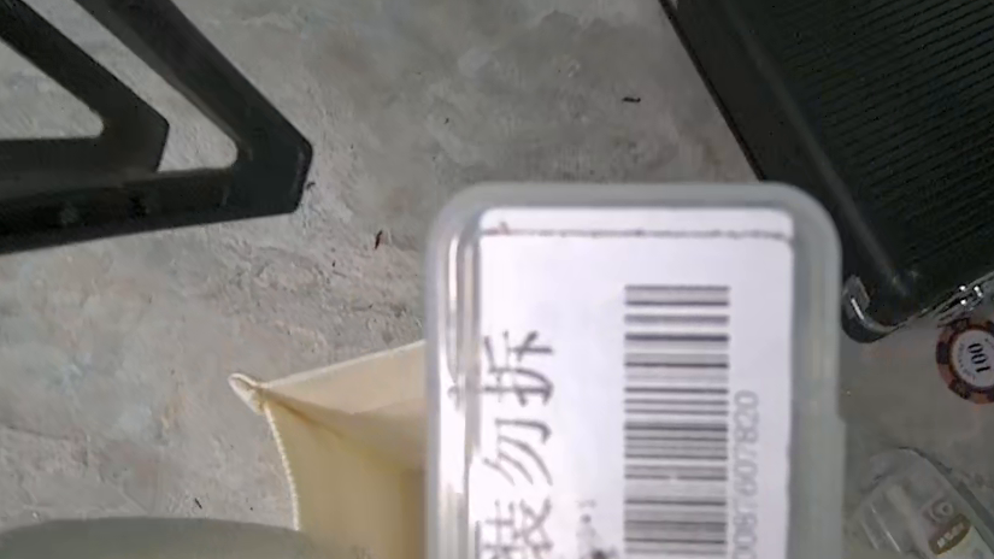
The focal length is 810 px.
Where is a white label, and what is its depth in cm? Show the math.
Position in the image: (634, 306)
Endpoints: (469, 473), (787, 482)
Size in pixels = sqrt((787 - 469)^2 + (482 - 473)^2) = 318 px
Real size ≈ 3.2 cm
Depth = focal length * real size / size in pixels = 810 * 3.2 / 318 = 8.2 cm
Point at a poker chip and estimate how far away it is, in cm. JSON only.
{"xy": [971, 346], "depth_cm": 39.4}
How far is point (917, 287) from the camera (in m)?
0.330
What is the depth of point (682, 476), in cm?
8.0
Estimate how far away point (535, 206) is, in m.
0.082
